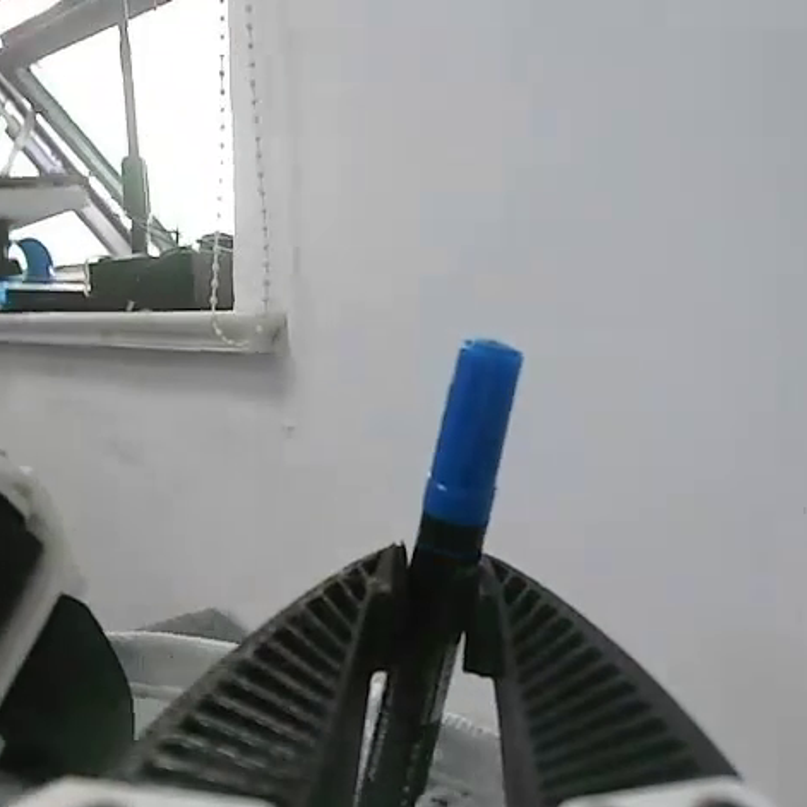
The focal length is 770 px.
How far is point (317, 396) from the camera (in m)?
0.594
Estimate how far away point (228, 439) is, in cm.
66.5
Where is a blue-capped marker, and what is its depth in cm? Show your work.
Position in the image: (461, 487)
Edge pixels: (408, 575), (475, 590)
Span in pixels = sqrt((475 - 408)^2 + (590 - 575)^2) = 69 px
Real span: about 1.1 cm
Depth = focal length * real span / span in pixels = 770 * 1.1 / 69 = 12.3 cm
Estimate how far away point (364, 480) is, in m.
0.580
